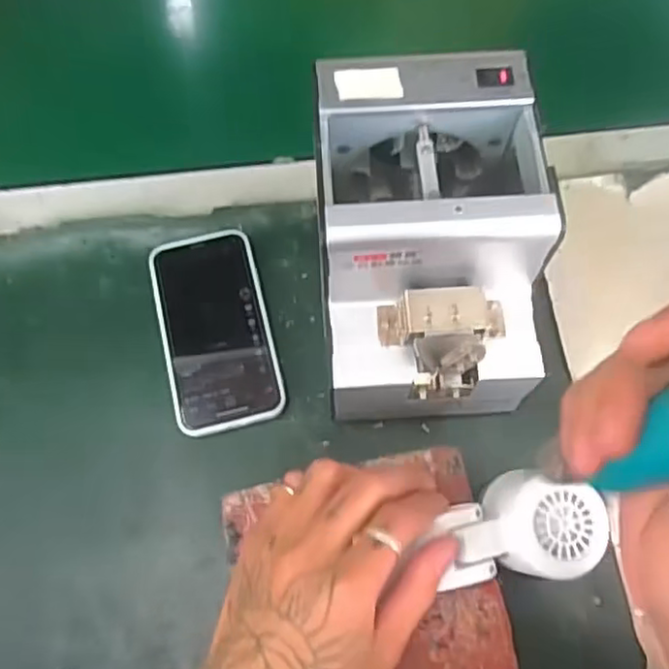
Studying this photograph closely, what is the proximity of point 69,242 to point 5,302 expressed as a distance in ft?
0.205

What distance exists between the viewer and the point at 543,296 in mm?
481

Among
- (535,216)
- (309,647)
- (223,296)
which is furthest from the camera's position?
(223,296)

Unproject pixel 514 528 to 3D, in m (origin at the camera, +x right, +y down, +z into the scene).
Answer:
(0.098, 0.106, 0.360)

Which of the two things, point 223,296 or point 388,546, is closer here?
point 388,546

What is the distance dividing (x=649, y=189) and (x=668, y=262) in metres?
0.058

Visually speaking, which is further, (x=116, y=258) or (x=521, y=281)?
(x=116, y=258)

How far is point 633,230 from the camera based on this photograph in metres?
0.516

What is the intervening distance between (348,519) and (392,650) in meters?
0.066

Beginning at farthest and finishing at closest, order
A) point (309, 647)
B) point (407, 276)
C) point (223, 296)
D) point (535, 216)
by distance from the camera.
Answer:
point (223, 296)
point (407, 276)
point (535, 216)
point (309, 647)

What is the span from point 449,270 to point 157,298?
21.4 centimetres

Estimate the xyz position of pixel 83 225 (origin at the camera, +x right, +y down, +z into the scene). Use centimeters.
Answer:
(-19.0, -8.3, 50.3)

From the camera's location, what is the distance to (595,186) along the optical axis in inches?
20.37

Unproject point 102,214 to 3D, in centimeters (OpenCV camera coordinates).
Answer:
(-17.8, -9.2, 50.8)

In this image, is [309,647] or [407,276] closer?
[309,647]

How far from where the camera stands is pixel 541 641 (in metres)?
0.391

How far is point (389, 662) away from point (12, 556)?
25.5 cm

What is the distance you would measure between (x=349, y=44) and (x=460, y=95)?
1.327 feet

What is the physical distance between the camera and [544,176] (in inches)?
14.02

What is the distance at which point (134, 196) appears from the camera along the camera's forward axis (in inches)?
20.51

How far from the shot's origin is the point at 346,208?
34.5 cm

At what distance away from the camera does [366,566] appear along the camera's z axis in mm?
308

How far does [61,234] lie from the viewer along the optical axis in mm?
499
